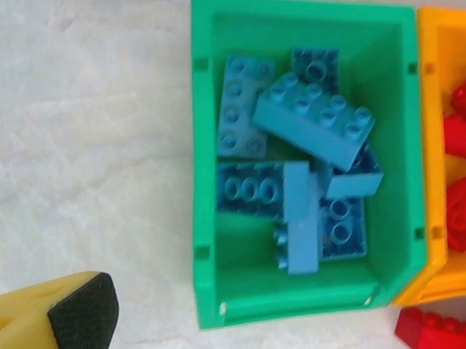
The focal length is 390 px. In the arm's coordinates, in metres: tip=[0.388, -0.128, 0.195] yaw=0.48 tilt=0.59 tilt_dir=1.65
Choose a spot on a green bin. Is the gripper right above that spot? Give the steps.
Green bin: at (205, 154)
Where the gripper would land: (226, 220)
Error right in the image ≈ -0.017 m
Error up in the image ≈ 0.039 m
Image right, in the arm's axes = (cos(yaw), sin(yaw)) = (cos(0.48), sin(0.48)) = (0.887, 0.462)
Image up, in the arm's axes = (-sin(yaw), cos(yaw)) = (-0.462, 0.887)
Move = error right × image right + error up × image up = -0.017 × (0.887, 0.462) + 0.039 × (-0.462, 0.887) = (-0.033, 0.027) m
Goal = tip + move = (0.388, -0.128) + (-0.033, 0.027) = (0.355, -0.101) m
Length of the move = √((-0.033)² + 0.027²) = 0.043 m
Lined up (within 0.02 m)? 0.043 ≥ 0.02, so no
